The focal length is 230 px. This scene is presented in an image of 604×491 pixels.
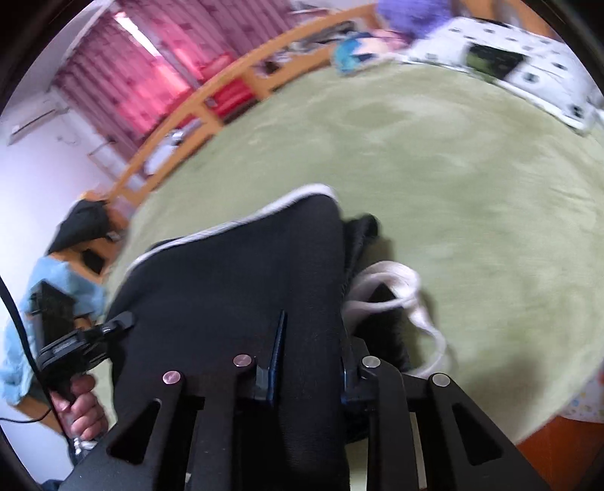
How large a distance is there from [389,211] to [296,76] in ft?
3.171

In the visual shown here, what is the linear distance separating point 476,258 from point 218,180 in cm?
62.5

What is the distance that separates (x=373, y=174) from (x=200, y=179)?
2.085ft

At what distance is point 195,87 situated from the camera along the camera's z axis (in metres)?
1.570

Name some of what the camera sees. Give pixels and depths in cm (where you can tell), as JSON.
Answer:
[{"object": "white drawstring", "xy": [396, 287], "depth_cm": 15.7}, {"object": "blue cloth", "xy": [57, 280]}, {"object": "pants", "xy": [234, 283]}]

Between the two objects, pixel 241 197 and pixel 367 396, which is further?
pixel 241 197

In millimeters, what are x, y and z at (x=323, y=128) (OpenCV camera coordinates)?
(36, -278, 447)

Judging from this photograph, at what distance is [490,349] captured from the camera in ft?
0.421

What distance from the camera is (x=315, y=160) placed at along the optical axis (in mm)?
391

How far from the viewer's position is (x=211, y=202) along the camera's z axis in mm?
538

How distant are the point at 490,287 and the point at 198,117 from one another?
3.847 ft

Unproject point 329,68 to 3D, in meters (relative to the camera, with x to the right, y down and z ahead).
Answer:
(0.097, -0.821, 0.762)

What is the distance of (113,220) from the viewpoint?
1.051 m

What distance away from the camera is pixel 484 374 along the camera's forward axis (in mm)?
121

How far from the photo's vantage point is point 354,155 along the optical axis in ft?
1.114

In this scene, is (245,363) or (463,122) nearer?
(245,363)

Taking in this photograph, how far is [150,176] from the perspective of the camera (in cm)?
99.1
